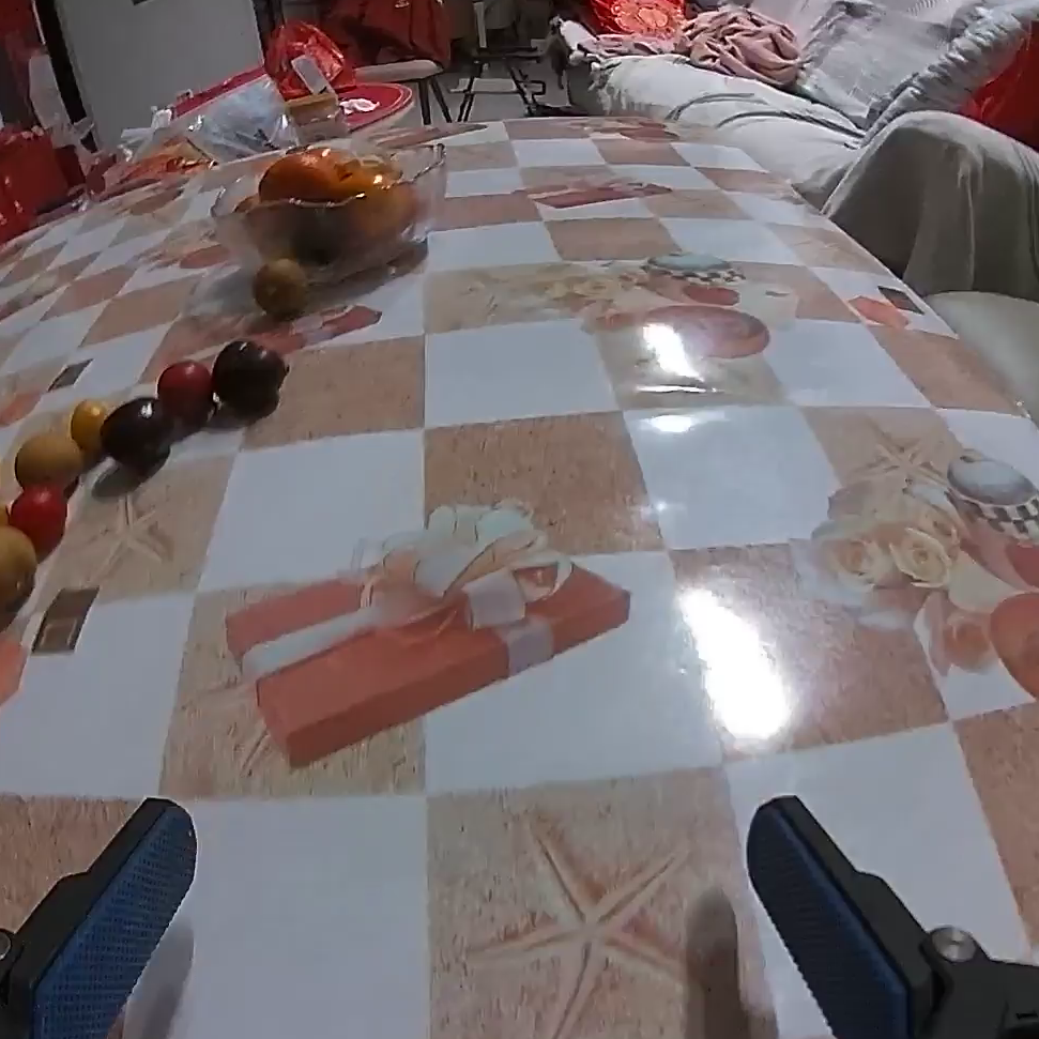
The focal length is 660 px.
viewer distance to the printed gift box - 16.7 centimeters.
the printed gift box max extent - 8.7 centimeters.
